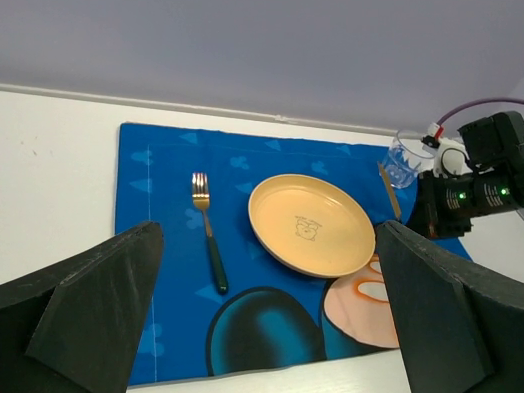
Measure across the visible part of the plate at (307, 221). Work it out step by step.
Actual size ≈ 19.6 cm
Edges: (251, 196), (371, 256)
Size in pixels = √((371 - 251)² + (256 - 196)²) = 134 px
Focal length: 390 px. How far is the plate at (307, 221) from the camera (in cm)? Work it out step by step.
Distance from the camera = focal length · actual size / size in pixels = 390 · 19.6 / 134 = 57.0 cm
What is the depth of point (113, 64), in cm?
64.9
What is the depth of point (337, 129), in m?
0.849
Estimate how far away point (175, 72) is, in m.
0.687
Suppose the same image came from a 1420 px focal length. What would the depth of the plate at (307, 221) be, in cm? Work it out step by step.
Distance from the camera = focal length · actual size / size in pixels = 1420 · 19.6 / 134 = 207.7 cm
